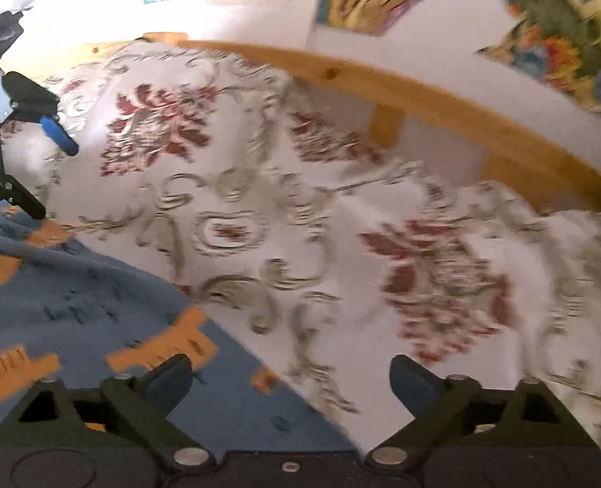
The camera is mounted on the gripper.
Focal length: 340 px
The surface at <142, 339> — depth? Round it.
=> 22 cm
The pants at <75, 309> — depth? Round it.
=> 23 cm
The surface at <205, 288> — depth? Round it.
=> 27 cm
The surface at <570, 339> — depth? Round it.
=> 19 cm
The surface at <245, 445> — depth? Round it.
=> 17 cm
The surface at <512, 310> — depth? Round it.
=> 22 cm
